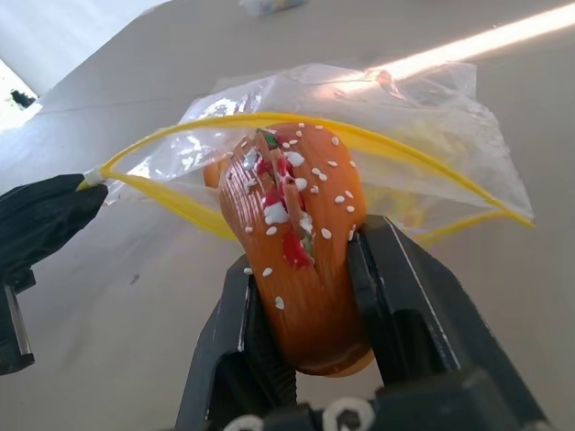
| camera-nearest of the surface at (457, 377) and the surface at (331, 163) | the surface at (457, 377) |
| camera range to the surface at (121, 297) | 21.6 cm |
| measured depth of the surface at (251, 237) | 7.1 cm |
